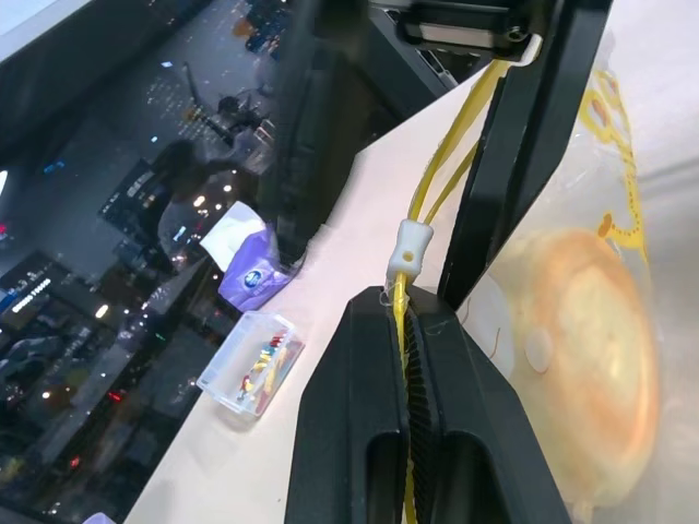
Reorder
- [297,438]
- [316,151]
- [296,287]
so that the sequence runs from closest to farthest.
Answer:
[297,438] < [316,151] < [296,287]

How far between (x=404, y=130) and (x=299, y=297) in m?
0.309

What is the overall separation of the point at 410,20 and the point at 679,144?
23.2 centimetres

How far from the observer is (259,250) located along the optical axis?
0.591 m

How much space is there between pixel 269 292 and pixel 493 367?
21.35 inches

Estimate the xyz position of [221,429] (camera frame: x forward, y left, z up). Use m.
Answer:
(0.456, 0.136, -0.174)

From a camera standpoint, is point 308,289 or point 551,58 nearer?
point 551,58

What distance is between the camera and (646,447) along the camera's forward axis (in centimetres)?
15.8

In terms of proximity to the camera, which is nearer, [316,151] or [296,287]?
[316,151]

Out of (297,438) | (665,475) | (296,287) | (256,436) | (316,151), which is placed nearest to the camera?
(297,438)

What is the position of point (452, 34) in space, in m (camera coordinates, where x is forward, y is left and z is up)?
(0.104, -0.024, 0.055)

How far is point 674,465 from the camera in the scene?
153 mm

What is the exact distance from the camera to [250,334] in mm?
539

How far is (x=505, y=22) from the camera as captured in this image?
9.3 centimetres

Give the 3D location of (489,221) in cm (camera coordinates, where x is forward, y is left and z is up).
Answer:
(9.6, -3.0, 0.9)

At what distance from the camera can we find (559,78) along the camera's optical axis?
0.092 m

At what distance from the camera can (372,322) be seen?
0.077 m

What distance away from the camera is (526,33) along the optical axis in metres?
0.097

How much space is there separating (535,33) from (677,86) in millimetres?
262

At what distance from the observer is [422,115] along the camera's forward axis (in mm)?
643
